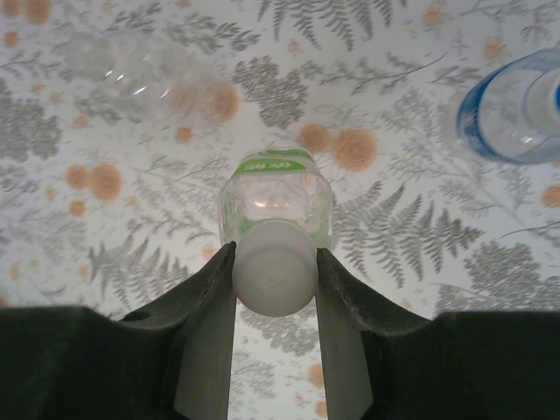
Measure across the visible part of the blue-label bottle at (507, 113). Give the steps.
Physical size ≈ 5.5 cm
Edges: (507, 64), (507, 163)
Size in pixels = 163 − 64 = 99 px
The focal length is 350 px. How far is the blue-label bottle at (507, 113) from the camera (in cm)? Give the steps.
Distance = focal length × physical size / size in pixels = 350 × 5.5 / 99 = 19.4 cm
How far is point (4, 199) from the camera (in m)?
0.455
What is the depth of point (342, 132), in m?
0.330
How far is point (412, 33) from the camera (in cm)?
30.4
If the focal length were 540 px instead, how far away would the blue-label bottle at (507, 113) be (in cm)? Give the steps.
Distance = focal length × physical size / size in pixels = 540 × 5.5 / 99 = 30.0 cm
